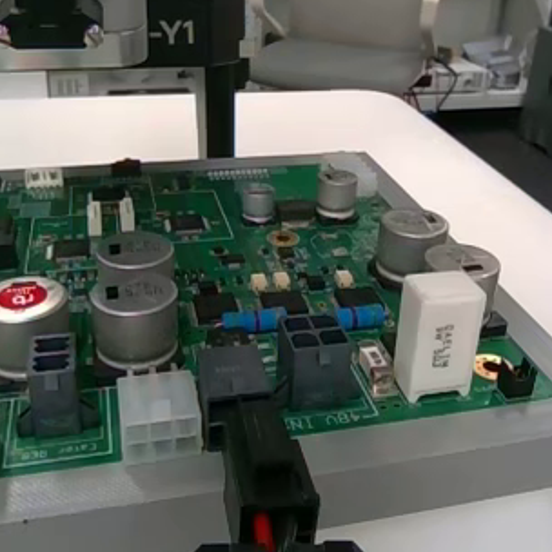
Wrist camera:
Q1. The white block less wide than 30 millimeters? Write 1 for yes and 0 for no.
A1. 1

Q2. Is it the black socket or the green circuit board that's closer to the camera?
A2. The black socket, it seems.

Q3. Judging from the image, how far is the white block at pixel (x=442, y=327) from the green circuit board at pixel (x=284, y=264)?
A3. ~67 millimeters

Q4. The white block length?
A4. Best guess, 25 millimeters.

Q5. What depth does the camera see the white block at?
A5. That's 139 millimeters.

